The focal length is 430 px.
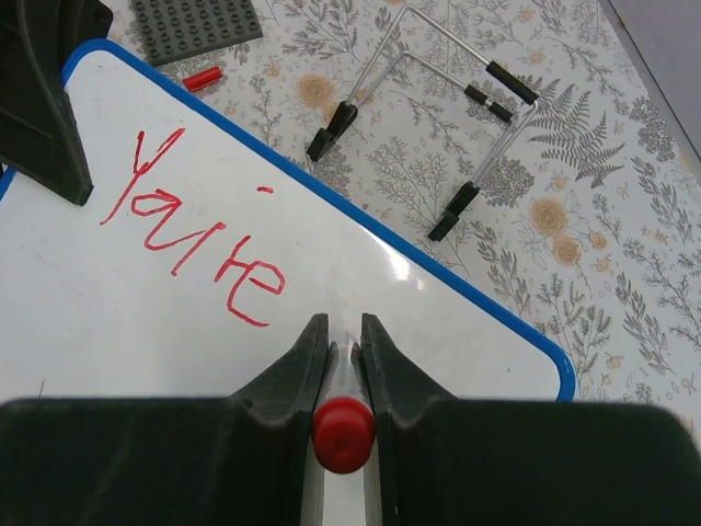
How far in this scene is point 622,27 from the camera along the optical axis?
20.21 inches

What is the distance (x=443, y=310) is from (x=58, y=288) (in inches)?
7.90

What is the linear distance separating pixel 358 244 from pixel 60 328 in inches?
6.53

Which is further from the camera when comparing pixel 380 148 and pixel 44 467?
pixel 380 148

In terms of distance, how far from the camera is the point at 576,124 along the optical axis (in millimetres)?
482

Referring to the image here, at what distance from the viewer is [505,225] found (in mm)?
453

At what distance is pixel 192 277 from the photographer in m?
0.218

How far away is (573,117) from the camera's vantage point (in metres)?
0.483

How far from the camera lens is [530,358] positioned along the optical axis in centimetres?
19.5

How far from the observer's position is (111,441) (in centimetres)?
3.3

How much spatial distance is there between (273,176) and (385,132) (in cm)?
28.5

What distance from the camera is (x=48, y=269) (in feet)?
0.747

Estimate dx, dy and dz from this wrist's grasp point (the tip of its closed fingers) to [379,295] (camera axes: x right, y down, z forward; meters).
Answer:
(0.015, -0.006, 0.052)

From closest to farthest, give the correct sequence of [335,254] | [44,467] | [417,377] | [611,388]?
[44,467], [417,377], [335,254], [611,388]

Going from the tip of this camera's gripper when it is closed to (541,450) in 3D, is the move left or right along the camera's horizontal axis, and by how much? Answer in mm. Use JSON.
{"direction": "right", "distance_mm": 16}

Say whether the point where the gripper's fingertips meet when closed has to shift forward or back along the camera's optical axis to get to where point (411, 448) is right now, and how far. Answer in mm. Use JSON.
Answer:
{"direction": "back", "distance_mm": 101}

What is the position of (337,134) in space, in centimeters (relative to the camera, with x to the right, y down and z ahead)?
(-1.4, -13.9, 44.7)

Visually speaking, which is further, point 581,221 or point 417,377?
point 581,221

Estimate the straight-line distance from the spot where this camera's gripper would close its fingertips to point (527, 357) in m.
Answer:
0.096

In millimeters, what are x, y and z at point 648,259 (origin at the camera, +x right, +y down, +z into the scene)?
(317, -9, 453)

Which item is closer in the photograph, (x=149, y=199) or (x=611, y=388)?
(x=149, y=199)

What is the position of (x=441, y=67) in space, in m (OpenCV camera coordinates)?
(0.104, -0.229, 0.489)

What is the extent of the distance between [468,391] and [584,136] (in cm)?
40.7

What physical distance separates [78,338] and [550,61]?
54.1 centimetres

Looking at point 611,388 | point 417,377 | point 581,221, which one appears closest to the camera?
point 417,377

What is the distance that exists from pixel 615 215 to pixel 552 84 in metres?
0.165

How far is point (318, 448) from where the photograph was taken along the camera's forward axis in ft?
0.234
